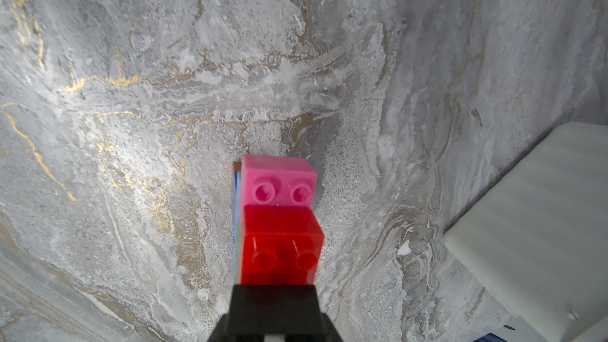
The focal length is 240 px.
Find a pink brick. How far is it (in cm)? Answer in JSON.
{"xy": [278, 180], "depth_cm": 10.7}
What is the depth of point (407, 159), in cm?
22.9
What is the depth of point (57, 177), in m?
0.171
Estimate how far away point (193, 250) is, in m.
0.222
